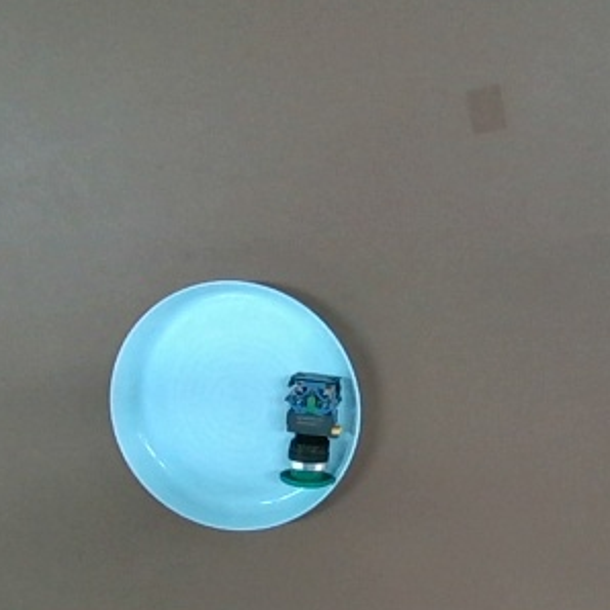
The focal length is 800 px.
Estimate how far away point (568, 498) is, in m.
0.580
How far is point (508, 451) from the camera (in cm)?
57.9
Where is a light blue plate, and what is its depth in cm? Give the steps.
Position in the image: (207, 363)
Endpoints: (235, 283), (235, 529)
Apparent span = 529 − 283 = 246 px
Actual span ≈ 18.2 cm
Depth = focal length × actual span ÷ apparent span = 800 × 18.2 ÷ 246 = 59.2 cm
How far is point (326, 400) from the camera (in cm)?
55.9
